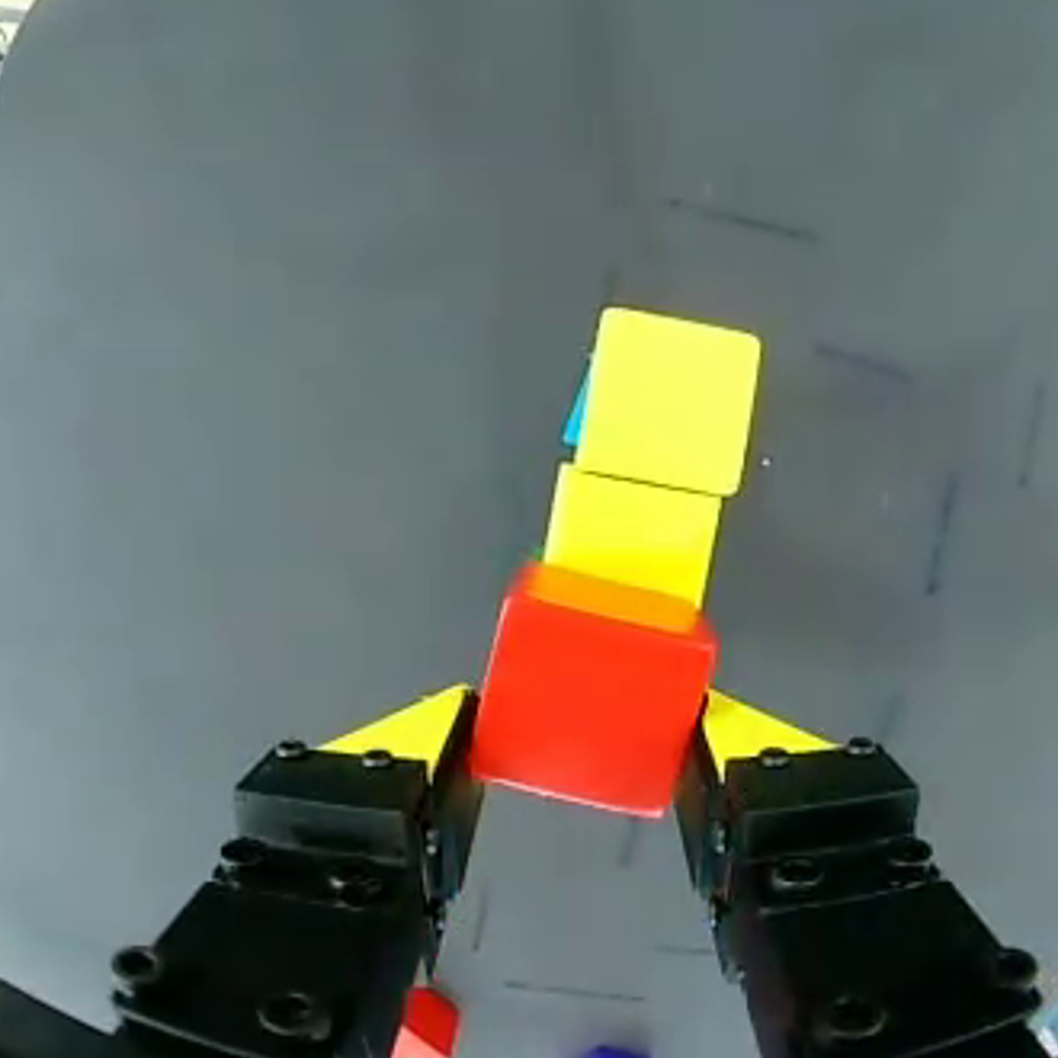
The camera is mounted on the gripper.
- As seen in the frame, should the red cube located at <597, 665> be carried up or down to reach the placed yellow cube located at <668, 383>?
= up
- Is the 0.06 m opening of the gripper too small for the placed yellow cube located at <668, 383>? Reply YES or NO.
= NO.
